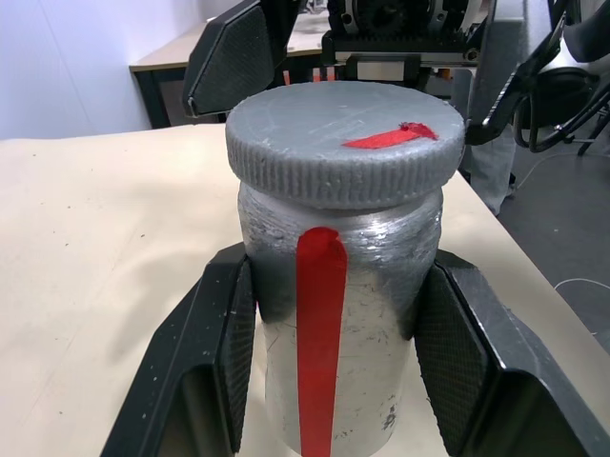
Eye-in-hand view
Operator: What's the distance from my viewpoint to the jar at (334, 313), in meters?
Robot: 0.075 meters
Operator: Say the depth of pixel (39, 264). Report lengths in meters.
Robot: 0.383 meters
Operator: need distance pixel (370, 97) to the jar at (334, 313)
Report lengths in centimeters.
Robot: 4.9 centimeters
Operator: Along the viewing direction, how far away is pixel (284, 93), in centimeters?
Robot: 9.0 centimeters
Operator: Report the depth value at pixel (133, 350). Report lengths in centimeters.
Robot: 28.0 centimeters
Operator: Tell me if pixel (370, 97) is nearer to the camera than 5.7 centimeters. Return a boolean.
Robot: False
